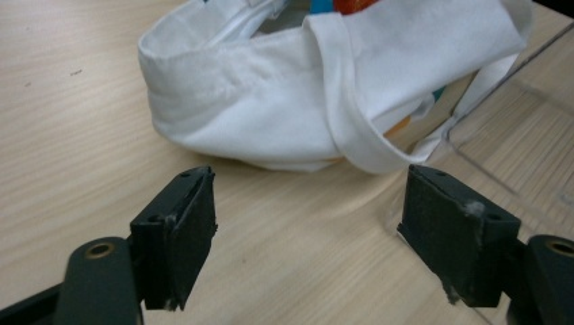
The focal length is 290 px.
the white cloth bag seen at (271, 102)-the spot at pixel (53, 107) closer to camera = white cloth bag seen at (271, 102)
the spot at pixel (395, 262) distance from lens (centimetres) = 17
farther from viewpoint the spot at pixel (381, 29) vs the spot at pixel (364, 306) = spot at pixel (381, 29)
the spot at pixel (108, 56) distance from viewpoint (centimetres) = 26
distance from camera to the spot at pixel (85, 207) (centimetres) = 17
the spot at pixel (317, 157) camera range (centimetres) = 18
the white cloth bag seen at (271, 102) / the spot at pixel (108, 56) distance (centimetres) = 18
